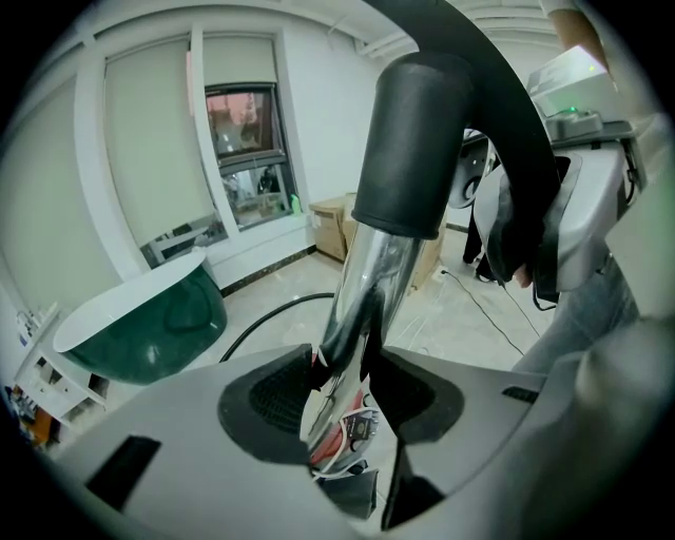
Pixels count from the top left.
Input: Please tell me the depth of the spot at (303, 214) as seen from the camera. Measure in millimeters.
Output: Somewhere near 1628 millimeters.
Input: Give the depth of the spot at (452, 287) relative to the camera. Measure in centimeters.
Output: 105.6 centimeters.
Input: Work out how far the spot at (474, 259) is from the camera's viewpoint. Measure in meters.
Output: Approximately 1.265 meters.
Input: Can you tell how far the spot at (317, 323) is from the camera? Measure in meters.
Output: Estimated at 0.968 meters.
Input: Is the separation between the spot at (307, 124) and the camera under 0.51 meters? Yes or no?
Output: No.
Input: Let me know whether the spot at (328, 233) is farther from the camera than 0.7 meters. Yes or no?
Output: Yes.
